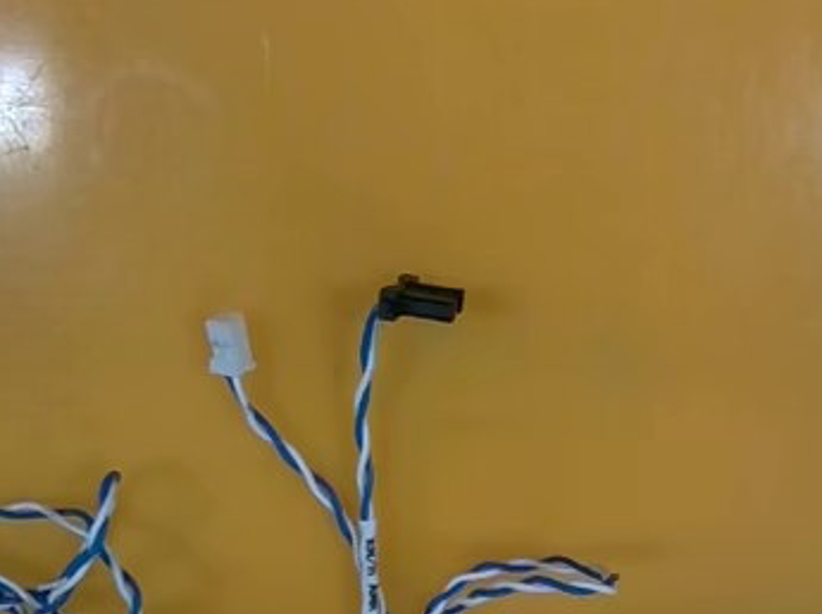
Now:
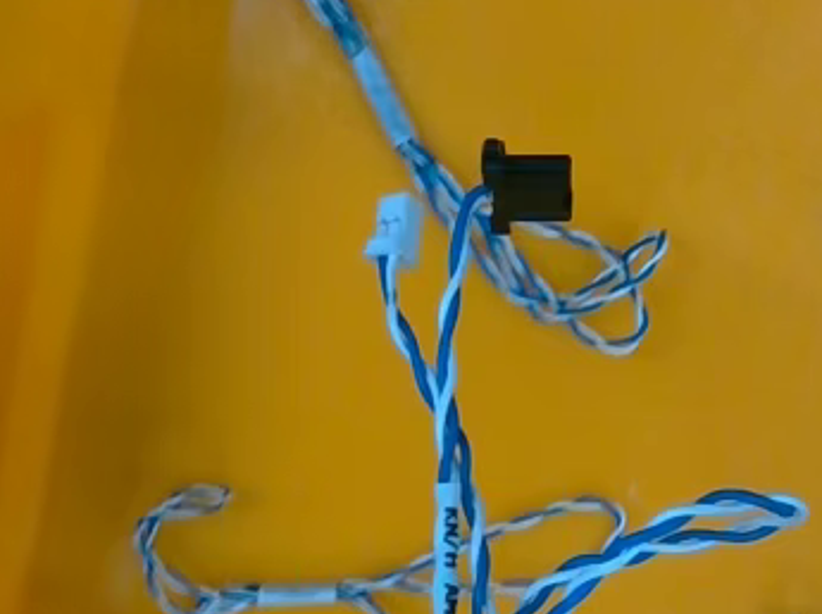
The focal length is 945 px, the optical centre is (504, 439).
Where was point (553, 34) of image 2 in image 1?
out of view
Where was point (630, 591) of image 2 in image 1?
out of view
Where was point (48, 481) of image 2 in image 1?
out of view
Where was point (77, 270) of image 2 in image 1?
out of view
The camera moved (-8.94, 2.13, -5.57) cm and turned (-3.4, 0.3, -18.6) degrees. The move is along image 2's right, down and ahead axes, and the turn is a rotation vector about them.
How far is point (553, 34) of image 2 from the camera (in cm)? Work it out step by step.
Same point in image 1: out of view, so can't triangulate
Depth by eye ≈ 19.1 cm
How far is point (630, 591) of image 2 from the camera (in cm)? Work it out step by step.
Same point in image 1: out of view, so can't triangulate
Depth by eye ≈ 23.4 cm
